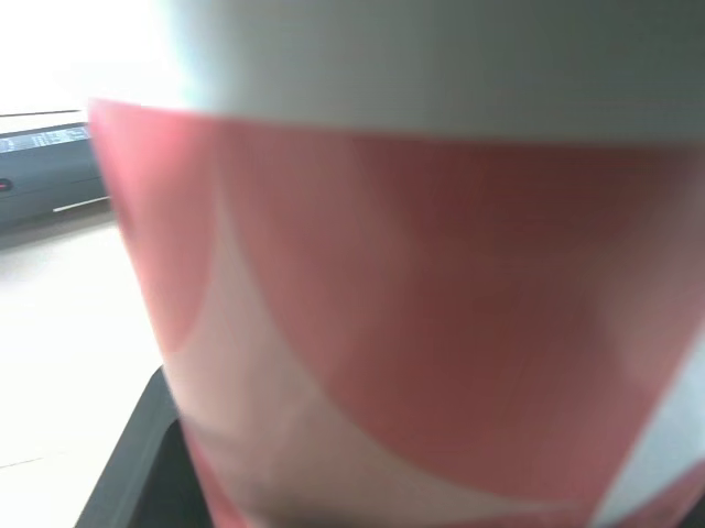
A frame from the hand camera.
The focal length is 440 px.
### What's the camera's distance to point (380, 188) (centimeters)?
4.2 centimetres.

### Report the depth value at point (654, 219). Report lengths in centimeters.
4.5 centimetres.

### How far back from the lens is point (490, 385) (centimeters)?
4.6 centimetres.

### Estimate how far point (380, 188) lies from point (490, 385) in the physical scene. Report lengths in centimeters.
2.4 centimetres.

